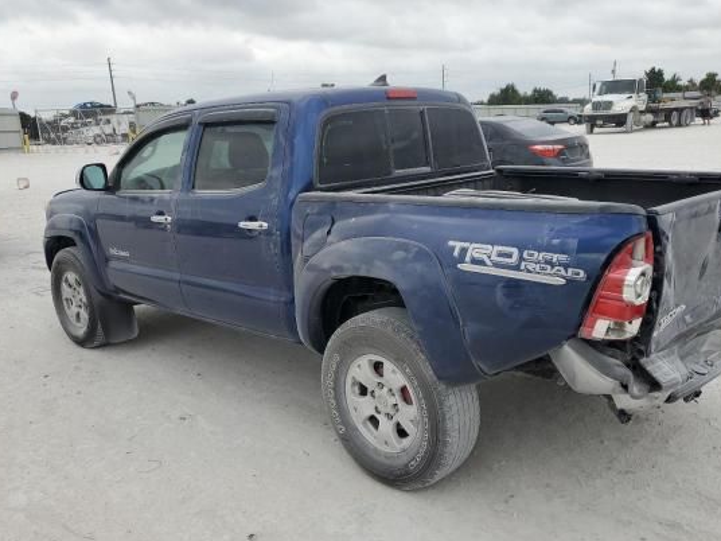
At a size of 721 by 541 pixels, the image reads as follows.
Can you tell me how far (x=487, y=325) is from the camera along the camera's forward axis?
2.77 m

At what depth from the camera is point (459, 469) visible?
349 centimetres

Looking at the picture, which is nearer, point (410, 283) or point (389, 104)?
point (410, 283)

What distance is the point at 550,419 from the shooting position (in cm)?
394

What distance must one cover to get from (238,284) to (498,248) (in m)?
1.91

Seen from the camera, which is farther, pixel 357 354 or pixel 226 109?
pixel 226 109

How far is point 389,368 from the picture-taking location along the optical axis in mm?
3257

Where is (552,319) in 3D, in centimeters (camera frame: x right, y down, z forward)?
(73, 19, 259)

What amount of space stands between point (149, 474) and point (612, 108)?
31789mm

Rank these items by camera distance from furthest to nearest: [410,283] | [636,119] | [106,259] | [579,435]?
[636,119], [106,259], [579,435], [410,283]

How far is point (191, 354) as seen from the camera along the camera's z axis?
209 inches

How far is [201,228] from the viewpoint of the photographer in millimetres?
4221

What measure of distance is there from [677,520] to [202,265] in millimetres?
2949

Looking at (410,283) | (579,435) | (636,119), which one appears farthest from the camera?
(636,119)

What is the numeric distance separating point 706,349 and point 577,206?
1.08 m

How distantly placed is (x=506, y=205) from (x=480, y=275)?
30 cm

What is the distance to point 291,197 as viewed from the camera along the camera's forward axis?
3.68 meters

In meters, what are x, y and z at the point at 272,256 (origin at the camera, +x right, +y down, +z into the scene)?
(-0.49, -0.08, 3.83)

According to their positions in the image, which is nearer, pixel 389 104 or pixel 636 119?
pixel 389 104

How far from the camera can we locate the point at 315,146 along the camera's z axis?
147 inches

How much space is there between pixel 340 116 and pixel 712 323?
2181mm

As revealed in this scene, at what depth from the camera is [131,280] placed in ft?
16.3

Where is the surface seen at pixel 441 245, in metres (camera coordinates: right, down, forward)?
(0.34, -0.10, 2.89)
